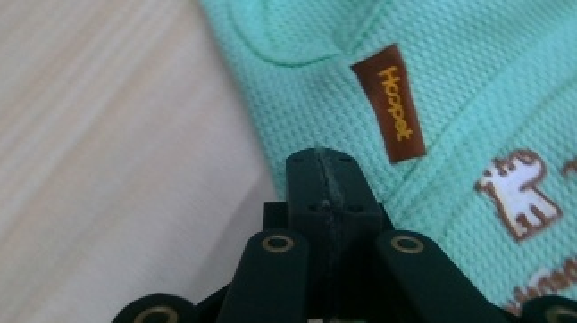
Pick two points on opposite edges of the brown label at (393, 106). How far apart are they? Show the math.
Physical span ≈ 2.9 cm
Endpoints: (373, 56), (414, 155)
Span in pixels = sqrt((414 - 373)^2 + (155 - 56)^2) = 107 px
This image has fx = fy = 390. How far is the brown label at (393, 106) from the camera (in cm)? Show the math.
Depth = focal length * physical span / span in pixels = 390 * 2.9 / 107 = 10.6 cm
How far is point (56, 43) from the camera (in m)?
0.139
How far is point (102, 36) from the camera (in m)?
0.139
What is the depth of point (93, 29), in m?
0.140
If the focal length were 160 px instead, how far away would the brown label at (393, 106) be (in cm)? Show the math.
Depth = focal length * physical span / span in pixels = 160 * 2.9 / 107 = 4.3 cm
